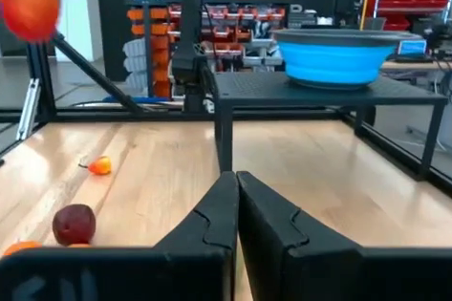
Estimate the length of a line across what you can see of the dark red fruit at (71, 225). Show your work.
True size: about 4.5 cm
Edge pixels: (53, 225), (95, 225)
Size in the image = 95 - 53 = 42 px
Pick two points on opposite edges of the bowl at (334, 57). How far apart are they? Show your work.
True size: about 9.0 cm
Edge pixels: (347, 30), (347, 88)
Size in the image = 88 - 30 = 58 px
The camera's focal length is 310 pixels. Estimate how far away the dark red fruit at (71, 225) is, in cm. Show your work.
Depth = focal length * true size / size in the image = 310 * 4.5 / 42 = 33.2 cm
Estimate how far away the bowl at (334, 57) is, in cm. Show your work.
Depth = focal length * true size / size in the image = 310 * 9.0 / 58 = 48.1 cm
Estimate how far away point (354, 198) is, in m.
0.46
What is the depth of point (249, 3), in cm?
248.7
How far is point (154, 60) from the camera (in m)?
3.30
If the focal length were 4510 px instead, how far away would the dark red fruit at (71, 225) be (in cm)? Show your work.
Depth = focal length * true size / size in the image = 4510 * 4.5 / 42 = 483.2 cm
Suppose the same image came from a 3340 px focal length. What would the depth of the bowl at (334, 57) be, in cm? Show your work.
Depth = focal length * true size / size in the image = 3340 * 9.0 / 58 = 518.3 cm
